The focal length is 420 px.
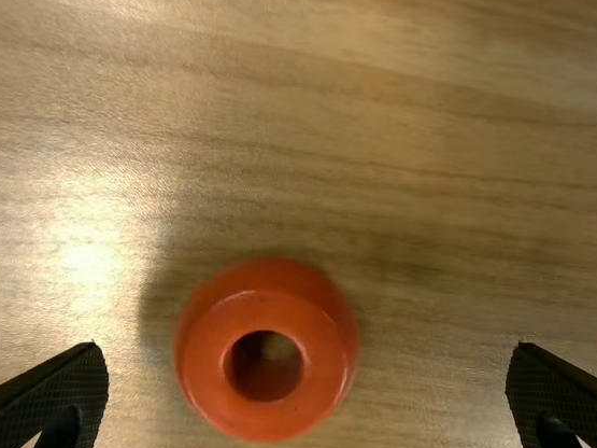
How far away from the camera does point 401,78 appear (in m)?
0.10

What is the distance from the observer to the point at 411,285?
4.34 inches

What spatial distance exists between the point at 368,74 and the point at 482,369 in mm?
86

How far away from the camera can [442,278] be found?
0.361ft

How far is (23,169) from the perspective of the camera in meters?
0.10

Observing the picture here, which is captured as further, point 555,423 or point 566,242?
point 566,242

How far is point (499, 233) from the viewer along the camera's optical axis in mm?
108

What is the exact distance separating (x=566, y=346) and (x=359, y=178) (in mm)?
76

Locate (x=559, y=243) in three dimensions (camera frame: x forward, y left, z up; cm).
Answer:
(10.9, -7.0, -0.5)

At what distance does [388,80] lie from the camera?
3.91 inches

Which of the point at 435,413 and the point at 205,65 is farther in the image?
the point at 435,413

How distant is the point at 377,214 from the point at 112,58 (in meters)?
0.07

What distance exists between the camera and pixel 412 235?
0.11 m

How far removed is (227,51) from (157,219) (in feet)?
0.14

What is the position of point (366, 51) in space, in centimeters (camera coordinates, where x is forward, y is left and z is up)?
(9.8, -1.6, 4.1)

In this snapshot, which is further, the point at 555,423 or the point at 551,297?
the point at 551,297

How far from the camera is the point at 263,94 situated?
0.10m
